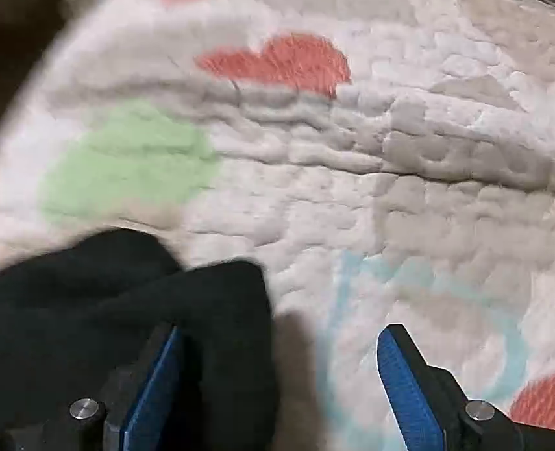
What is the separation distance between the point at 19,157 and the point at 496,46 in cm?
34.2

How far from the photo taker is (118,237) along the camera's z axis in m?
0.161

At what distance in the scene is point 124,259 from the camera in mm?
153

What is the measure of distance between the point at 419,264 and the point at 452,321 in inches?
1.23

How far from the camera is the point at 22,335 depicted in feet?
0.403

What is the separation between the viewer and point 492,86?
0.221 m

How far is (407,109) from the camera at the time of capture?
189 mm

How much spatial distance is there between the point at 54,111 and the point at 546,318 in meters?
0.321

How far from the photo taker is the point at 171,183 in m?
0.198

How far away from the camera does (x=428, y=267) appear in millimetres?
178

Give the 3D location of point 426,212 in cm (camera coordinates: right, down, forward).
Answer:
(7.4, -0.6, 18.9)

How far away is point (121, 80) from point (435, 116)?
193 mm

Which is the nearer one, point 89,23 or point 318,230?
point 318,230

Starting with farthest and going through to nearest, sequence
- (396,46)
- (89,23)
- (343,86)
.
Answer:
1. (89,23)
2. (396,46)
3. (343,86)

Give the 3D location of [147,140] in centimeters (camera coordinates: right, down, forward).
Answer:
(-7.3, -4.8, 21.2)

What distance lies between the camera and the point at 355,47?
238 mm

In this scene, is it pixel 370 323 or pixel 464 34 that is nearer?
pixel 370 323

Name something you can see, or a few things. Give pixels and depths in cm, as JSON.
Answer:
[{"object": "pants", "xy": [77, 324], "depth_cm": 12.4}]
